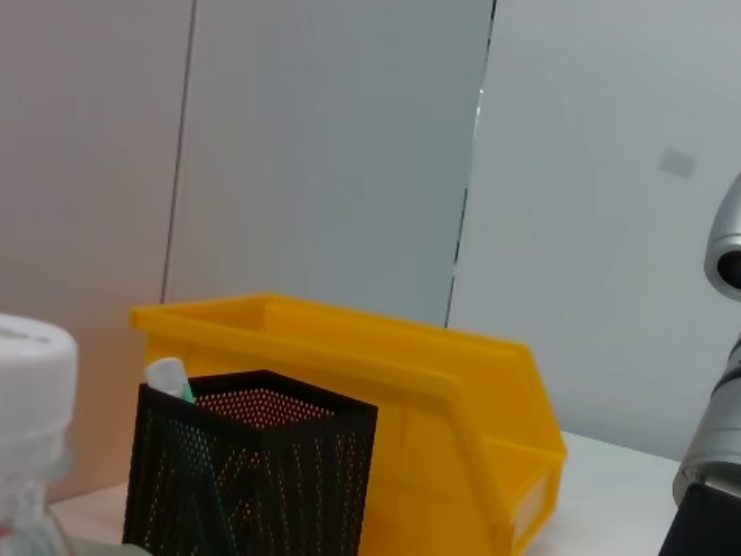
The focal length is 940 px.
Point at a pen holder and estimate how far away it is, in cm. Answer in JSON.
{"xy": [249, 477], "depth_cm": 35.8}
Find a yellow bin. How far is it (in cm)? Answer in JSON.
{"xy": [469, 446], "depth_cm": 44.7}
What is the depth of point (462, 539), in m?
0.458
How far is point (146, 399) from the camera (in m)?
0.387
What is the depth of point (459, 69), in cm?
88.7
